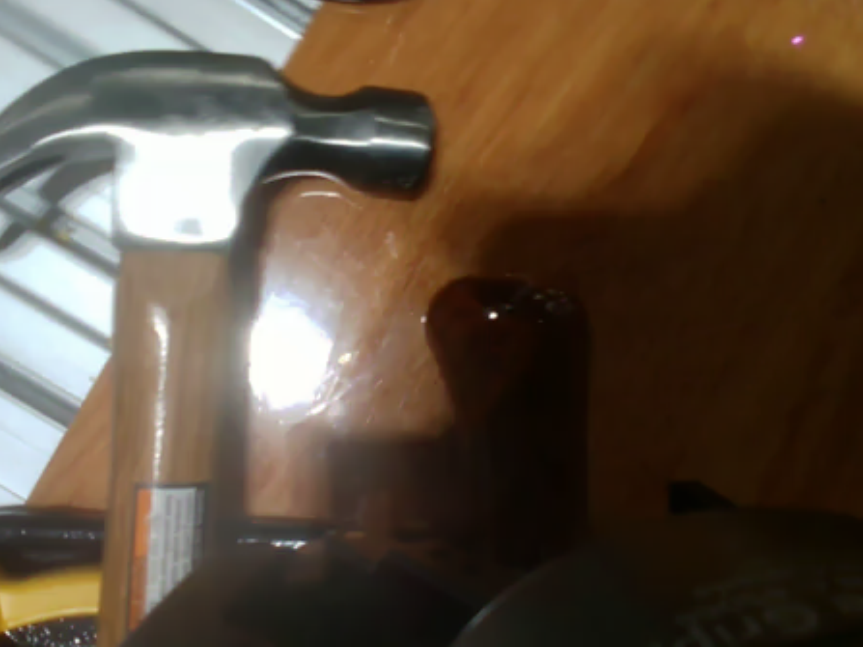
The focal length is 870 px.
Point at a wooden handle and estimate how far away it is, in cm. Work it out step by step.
Position in the image: (176, 309)
Edges: (112, 446), (212, 451)
Span in pixels = sqrt((212 - 112)^2 + (451 - 446)^2) = 100 px
True span: about 2.5 cm
Depth = focal length * true span / span in pixels = 870 * 2.5 / 100 = 21.8 cm
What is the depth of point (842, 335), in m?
0.264
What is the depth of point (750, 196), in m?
0.264
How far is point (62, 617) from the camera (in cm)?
23.9
